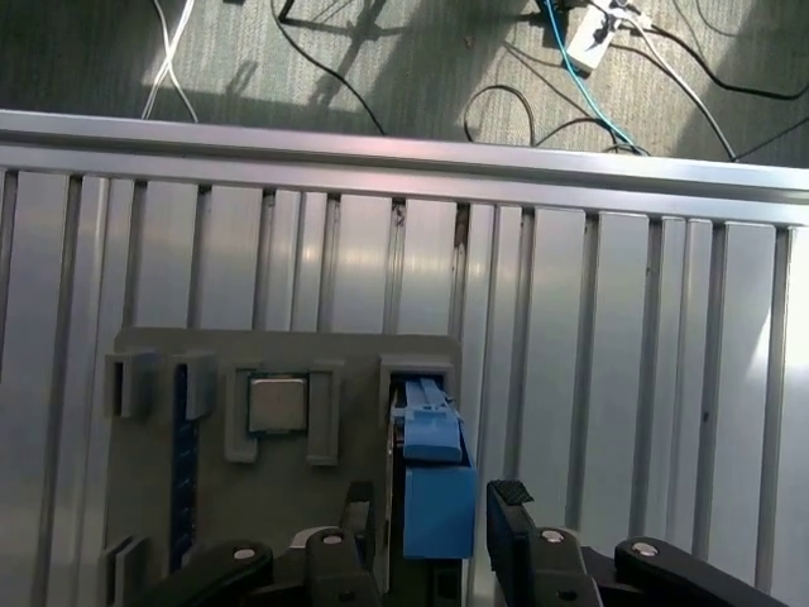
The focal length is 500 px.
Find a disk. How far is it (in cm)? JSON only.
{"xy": [436, 486], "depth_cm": 14.5}
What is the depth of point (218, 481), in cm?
29.4
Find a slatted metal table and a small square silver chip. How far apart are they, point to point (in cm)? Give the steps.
Slatted metal table: pixel (631, 381), depth: about 30.8 cm
Small square silver chip: pixel (277, 405), depth: about 28.6 cm
Difference across the image: about 21.3 cm
Depth difference = 30.8 - 28.6 = 2.2 cm
Straight-line distance = sqrt(difference across the image^2 + depth difference^2) = sqrt(21.3^2 + 2.2^2) = 21.4 cm
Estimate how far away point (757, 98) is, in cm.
117.9
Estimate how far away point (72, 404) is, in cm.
30.4
